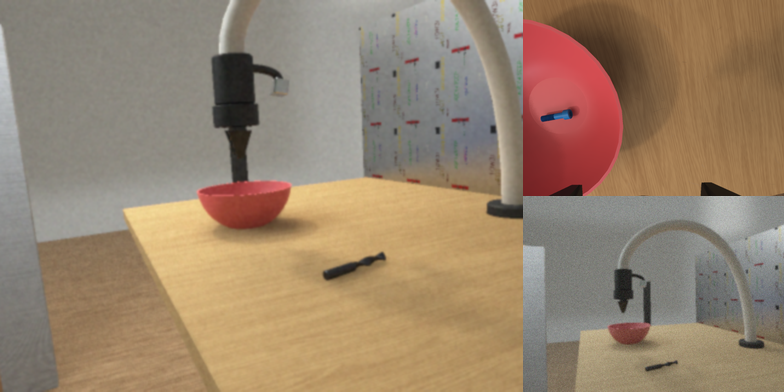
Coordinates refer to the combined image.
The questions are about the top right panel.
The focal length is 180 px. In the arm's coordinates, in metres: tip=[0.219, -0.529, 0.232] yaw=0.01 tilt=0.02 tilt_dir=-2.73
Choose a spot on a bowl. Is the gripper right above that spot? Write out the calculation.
Bowl: pixel (531, 89)
Spot straight below the gripper: (644, 117)
Gap right in the image ≈ -0.142 m
Gap up in the image ≈ 0.036 m
Image right, in the arm's axes = (cos(yaw), sin(yaw)) = (cos(0.01), sin(0.01)) = (1.000, 0.010)
Image up, in the arm's axes = (-sin(yaw), cos(yaw)) = (-0.010, 1.000)
Move = gap right · image right + gap up · image up = -0.142 · (1.000, 0.010) + 0.036 · (-0.010, 1.000) = (-0.142, 0.035) m
Goal = tip + move = (0.219, -0.529) + (-0.142, 0.035) = (0.077, -0.494) m
Distance to move = √((-0.142)² + 0.035²) = 0.146 m
Lined up (within 0.02 m)? 0.146 ≥ 0.02, so no
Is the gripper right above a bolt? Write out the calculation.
Bolt: pixel (558, 116)
Spot straight below the gripper: (644, 117)
Gap right in the image ≈ -0.106 m
Gap up in the image ≈ 0.006 m
Image right, in the arm's axes = (cos(yaw), sin(yaw)) = (cos(0.01), sin(0.01)) = (1.000, 0.010)
Image up, in the arm's axes = (-sin(yaw), cos(yaw)) = (-0.010, 1.000)
Move = gap right · image right + gap up · image up = -0.106 · (1.000, 0.010) + 0.006 · (-0.010, 1.000) = (-0.106, 0.005) m
Goal = tip + move = (0.219, -0.529) + (-0.106, 0.005) = (0.113, -0.524) m
Distance to move = √((-0.106)² + 0.005²) = 0.106 m
Lined up (within 0.02 m)? 0.106 ≥ 0.02, so no
